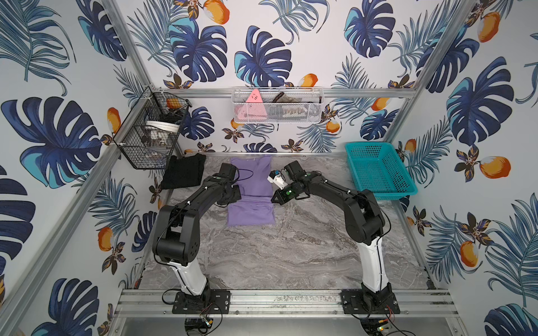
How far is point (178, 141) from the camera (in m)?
1.20
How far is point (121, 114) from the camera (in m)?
0.77
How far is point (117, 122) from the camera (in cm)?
75.9
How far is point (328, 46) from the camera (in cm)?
82.1
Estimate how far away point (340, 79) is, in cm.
93.3
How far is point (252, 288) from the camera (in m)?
0.80
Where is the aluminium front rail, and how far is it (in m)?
(132, 304), 0.773 m
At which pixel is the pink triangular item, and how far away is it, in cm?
(254, 107), 94.3 cm
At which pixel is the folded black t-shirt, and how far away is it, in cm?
(185, 171), 111.8 cm
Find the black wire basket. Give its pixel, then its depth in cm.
(147, 139), 95.0 cm
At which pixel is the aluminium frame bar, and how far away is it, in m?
(155, 93), 0.931 m
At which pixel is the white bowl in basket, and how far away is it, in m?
(167, 128), 0.813 m
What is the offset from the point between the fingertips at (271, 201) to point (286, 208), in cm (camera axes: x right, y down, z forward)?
7.0, 4.0, 5.5
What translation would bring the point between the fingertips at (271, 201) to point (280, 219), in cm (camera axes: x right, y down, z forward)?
4.1, 8.7, 1.8
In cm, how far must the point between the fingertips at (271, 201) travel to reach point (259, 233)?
15.3
